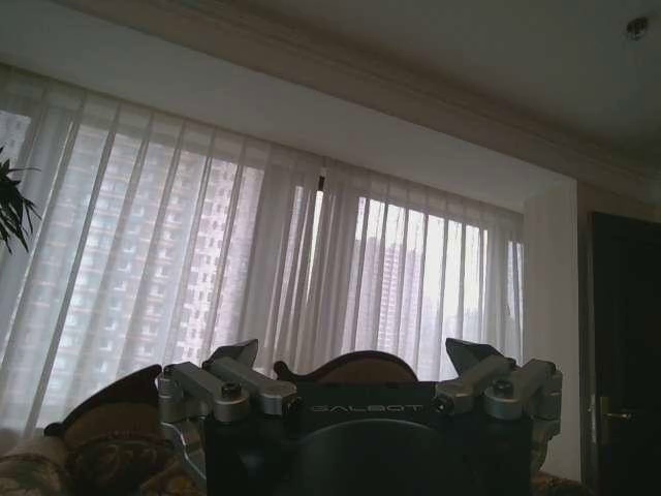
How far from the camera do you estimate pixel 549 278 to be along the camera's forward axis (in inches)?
96.74

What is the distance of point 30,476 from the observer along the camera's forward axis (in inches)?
46.12

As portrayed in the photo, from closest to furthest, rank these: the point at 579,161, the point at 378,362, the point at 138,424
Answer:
the point at 138,424 → the point at 378,362 → the point at 579,161

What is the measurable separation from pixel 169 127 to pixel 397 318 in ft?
6.30

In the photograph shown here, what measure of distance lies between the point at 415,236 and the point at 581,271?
3.609 feet

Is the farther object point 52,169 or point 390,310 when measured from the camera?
point 390,310

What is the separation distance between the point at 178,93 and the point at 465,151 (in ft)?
5.16

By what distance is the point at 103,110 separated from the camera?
235.9cm

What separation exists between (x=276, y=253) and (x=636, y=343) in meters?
2.07

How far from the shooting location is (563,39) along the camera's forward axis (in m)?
1.71

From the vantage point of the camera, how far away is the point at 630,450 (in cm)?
200.8

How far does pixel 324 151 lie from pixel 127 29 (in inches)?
49.09

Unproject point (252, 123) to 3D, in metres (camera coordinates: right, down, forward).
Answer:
(-0.458, -0.737, 2.335)

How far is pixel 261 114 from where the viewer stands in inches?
86.68

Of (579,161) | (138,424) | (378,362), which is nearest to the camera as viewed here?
(138,424)

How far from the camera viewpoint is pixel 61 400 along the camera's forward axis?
2.05 metres

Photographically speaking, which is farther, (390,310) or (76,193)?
(390,310)

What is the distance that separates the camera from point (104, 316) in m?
2.18

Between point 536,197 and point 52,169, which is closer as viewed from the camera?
point 52,169

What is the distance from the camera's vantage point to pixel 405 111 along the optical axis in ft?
6.71

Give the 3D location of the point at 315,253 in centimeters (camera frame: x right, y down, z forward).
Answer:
(-11.1, 1.1, 269.9)

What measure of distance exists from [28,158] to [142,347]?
1.20m

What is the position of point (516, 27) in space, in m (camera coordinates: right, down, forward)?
(0.765, -0.931, 1.680)
